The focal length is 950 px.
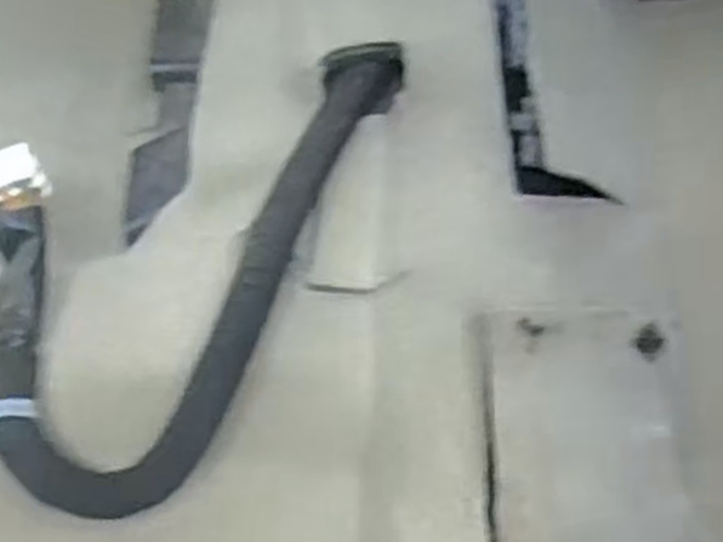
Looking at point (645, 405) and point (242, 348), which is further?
point (242, 348)

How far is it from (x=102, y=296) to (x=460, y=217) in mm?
172

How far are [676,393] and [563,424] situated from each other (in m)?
0.059

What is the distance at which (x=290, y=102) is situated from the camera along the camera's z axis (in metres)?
0.484

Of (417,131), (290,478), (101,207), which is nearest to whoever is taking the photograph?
(290,478)

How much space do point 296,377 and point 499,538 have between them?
12.4cm

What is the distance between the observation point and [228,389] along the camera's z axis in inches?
16.31

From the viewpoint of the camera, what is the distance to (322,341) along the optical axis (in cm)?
43.0

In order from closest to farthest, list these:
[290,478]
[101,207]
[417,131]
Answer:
[290,478] → [417,131] → [101,207]

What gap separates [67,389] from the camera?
44.3 centimetres

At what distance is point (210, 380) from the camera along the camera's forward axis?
413 mm

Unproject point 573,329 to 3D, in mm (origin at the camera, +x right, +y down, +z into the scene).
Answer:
(88, 24, 380)

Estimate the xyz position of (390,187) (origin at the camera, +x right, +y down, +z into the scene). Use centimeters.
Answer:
(1.5, -4.0, 45.7)

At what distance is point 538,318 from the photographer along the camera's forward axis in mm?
381

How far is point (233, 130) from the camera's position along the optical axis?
0.480 metres

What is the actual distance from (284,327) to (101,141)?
0.186 meters

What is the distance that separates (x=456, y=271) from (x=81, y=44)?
295 mm

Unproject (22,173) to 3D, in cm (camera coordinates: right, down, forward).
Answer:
(-14.9, -4.3, 45.3)

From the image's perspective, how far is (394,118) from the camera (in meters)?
0.476

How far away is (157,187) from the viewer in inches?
19.31

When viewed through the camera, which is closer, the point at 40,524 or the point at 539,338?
the point at 539,338

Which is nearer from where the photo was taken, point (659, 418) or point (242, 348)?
point (659, 418)

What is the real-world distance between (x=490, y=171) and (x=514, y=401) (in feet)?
0.384
